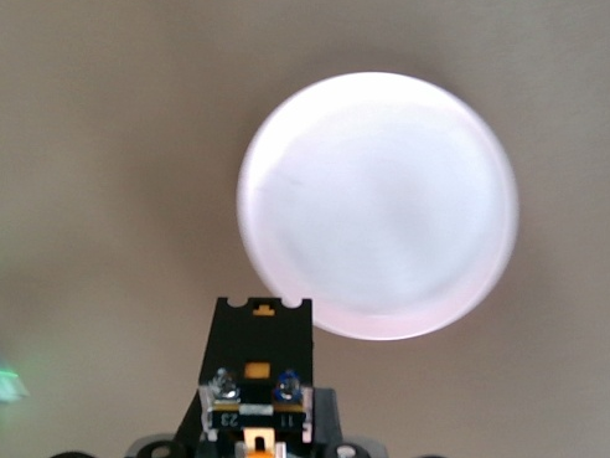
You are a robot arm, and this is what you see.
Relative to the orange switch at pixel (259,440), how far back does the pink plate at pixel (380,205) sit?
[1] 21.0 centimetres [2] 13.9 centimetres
[1] 21.0 centimetres
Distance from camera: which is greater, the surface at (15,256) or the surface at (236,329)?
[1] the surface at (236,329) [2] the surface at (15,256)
[2] the surface at (15,256)
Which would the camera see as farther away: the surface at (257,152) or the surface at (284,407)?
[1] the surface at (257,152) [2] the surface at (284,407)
[1] the surface at (257,152)
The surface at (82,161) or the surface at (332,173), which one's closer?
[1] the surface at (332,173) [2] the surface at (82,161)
[1] the surface at (332,173)
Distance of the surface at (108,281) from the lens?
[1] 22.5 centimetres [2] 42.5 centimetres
[2] 42.5 centimetres
